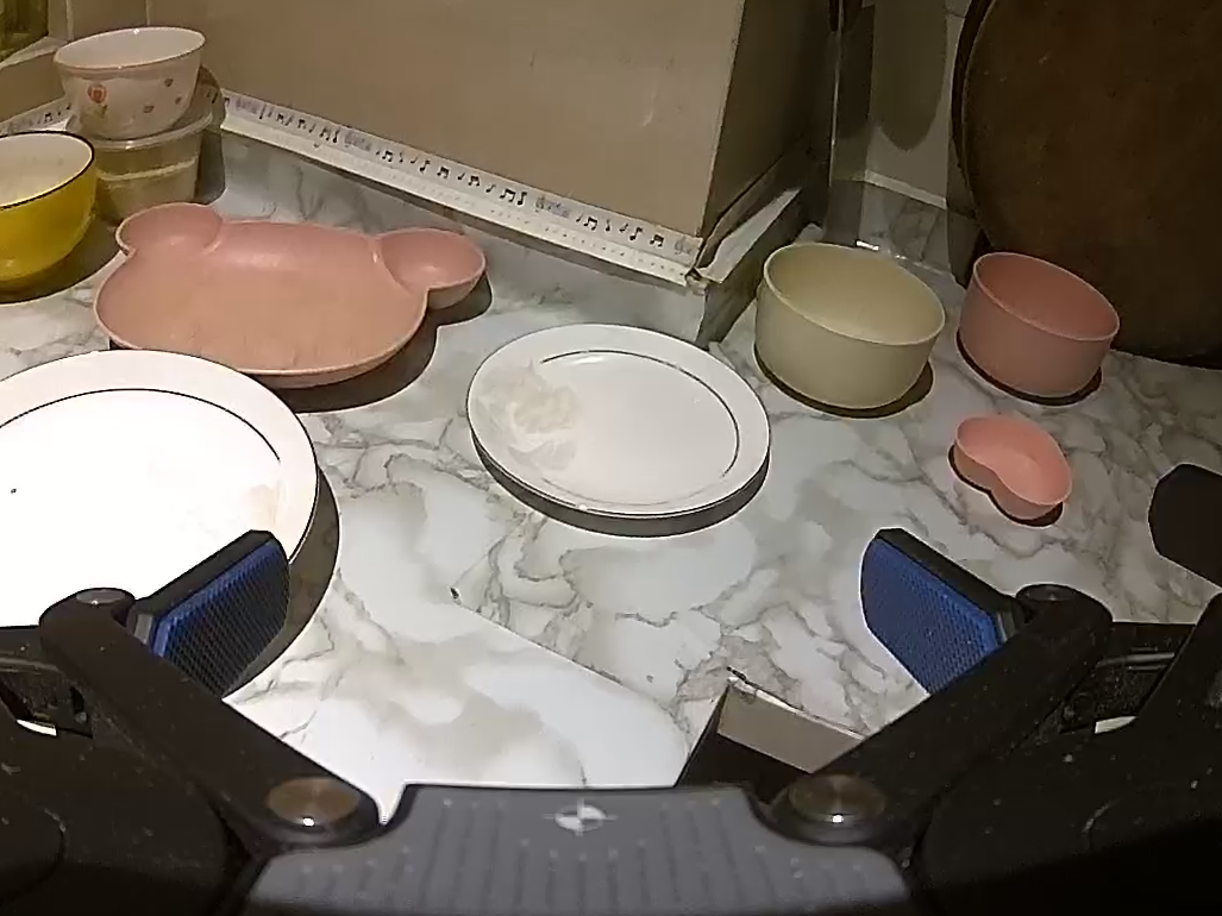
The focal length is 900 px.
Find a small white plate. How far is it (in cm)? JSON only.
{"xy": [618, 416], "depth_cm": 47.8}
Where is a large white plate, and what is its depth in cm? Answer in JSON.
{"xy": [100, 474], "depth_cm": 39.3}
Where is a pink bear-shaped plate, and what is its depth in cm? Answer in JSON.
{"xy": [284, 295], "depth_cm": 53.7}
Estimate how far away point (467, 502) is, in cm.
41.5
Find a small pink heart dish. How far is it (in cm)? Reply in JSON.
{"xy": [1013, 464], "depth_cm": 46.5}
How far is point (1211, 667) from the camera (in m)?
0.070
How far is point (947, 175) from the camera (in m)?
0.650
